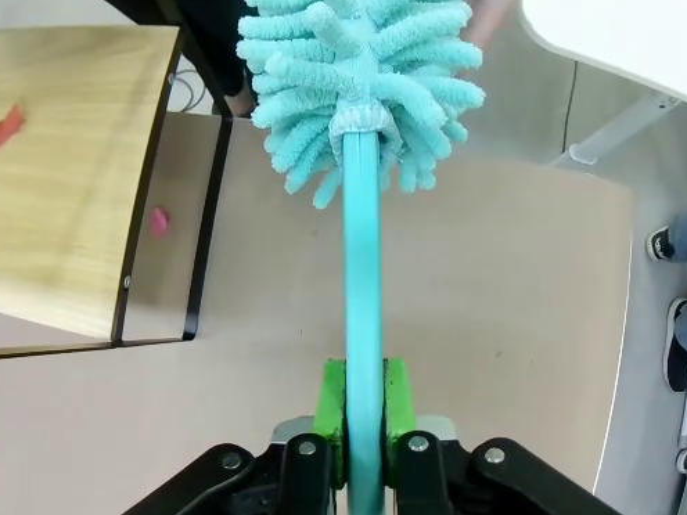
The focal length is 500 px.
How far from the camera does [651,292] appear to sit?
1260 mm

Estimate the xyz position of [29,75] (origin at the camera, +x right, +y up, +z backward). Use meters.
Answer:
(-0.229, 0.133, -0.305)

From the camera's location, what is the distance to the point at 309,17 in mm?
122

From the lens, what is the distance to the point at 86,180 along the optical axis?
0.949ft

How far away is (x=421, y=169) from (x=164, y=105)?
219 millimetres

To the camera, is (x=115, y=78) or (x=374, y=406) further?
(x=115, y=78)

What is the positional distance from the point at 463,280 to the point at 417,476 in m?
0.34

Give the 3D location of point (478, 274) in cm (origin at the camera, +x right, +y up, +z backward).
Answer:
(11.6, -1.5, -42.4)

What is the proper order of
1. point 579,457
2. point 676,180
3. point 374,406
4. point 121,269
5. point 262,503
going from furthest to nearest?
point 676,180 > point 579,457 > point 121,269 > point 374,406 > point 262,503

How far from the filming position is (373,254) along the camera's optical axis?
0.13m

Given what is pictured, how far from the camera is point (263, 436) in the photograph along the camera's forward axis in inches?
16.56

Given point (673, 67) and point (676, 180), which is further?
point (676, 180)

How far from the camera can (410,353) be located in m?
0.42

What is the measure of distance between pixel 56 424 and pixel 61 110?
0.32 metres

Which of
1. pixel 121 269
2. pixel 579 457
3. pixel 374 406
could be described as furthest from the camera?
pixel 579 457

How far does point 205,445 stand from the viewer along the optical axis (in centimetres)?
42.4

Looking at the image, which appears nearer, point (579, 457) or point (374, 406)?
point (374, 406)

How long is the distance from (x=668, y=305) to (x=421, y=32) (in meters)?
1.46

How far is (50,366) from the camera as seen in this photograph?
0.44 m

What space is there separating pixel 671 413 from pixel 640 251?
492 mm

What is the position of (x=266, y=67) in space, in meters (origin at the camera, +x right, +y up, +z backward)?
(-0.021, 0.051, -0.129)

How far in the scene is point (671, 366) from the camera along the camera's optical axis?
1202mm

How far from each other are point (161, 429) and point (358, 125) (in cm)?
39.6
